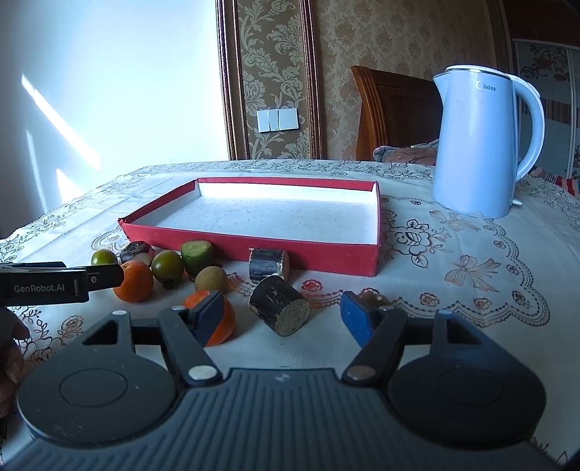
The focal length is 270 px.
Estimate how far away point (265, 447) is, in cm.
3.5
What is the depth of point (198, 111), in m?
0.944
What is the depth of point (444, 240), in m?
0.283
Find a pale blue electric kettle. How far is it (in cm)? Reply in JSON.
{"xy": [479, 145], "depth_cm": 30.7}
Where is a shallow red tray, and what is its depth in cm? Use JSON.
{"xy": [232, 246], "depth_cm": 27.0}
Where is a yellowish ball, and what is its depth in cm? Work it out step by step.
Pixel: (211, 279)
Edge pixels: (195, 278), (228, 280)
Size in pixels = √((228 - 195)² + (280 - 278)²) = 33 px
Actual size ≈ 2.9 cm
Distance from the camera = focal length × actual size / size in pixels = 270 × 2.9 / 33 = 23.7 cm
